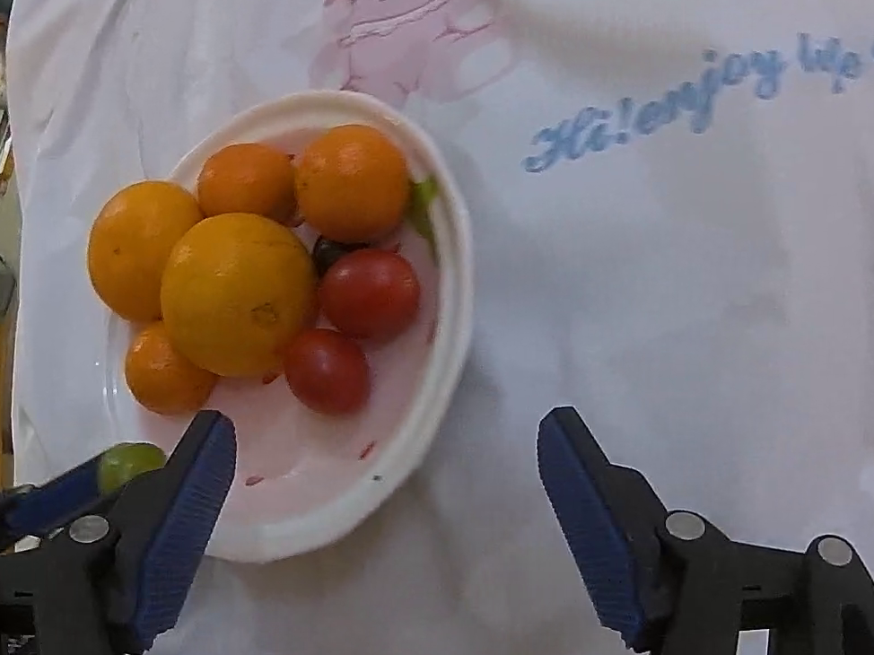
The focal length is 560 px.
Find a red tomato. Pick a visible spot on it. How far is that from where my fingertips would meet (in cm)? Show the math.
Where the fingertips would meet: at (391, 429), depth ≈ 12.9 cm
Red tomato: at (371, 292), depth ≈ 18.8 cm
Ahead = object depth - fingertip depth = 18.8 - 12.9 = 5.9 cm
Right of the fingertips ≈ -0.7 cm
Down from the fingertips ≈ -3.1 cm
Total distance = √(ahead² + right² + down²) = √(5.9² + (-0.7)² + (-3.1)²) = 6.7 cm
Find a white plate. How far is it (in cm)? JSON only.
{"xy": [310, 475], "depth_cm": 20.0}
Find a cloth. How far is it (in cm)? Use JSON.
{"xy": [784, 159], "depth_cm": 13.2}
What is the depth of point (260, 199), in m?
0.222
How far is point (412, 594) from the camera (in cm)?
16.7
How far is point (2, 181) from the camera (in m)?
1.964
